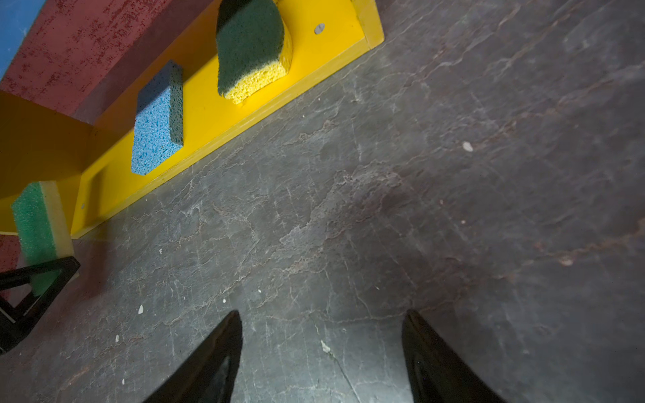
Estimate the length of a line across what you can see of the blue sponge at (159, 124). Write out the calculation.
True size ≈ 12.3 cm
Edge pixels: (156, 167), (164, 65)
Size in pixels = sqrt((164 - 156)^2 + (167 - 65)^2) = 102 px
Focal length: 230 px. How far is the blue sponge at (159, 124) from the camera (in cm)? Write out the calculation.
Depth = focal length * true size / size in pixels = 230 * 12.3 / 102 = 27.7 cm
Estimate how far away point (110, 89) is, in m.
0.45
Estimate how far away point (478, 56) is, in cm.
13.5
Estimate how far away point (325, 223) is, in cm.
16.0
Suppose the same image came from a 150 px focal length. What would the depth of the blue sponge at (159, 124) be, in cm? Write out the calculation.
Depth = focal length * true size / size in pixels = 150 * 12.3 / 102 = 18.1 cm
